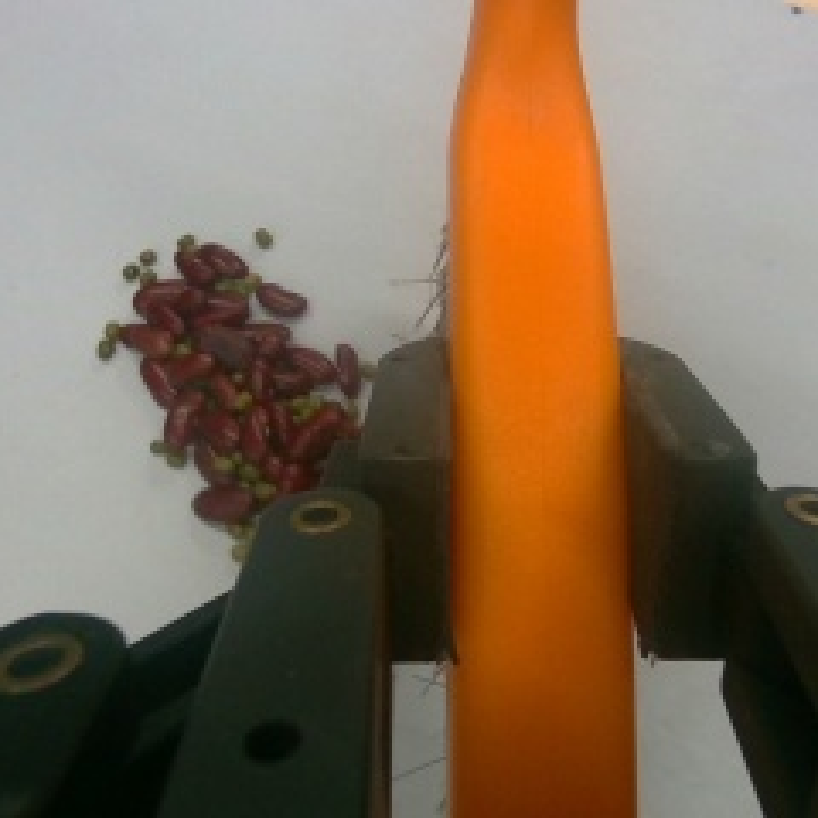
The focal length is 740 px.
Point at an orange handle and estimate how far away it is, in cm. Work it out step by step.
Location: (543, 697)
Edge pixels: (455, 409), (618, 409)
Apparent size = 618 - 455 = 163 px
Physical size ≈ 1.9 cm
Depth = focal length · physical size / apparent size = 740 · 1.9 / 163 = 8.6 cm
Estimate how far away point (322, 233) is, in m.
0.222
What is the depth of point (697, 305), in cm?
22.1
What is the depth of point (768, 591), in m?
0.068
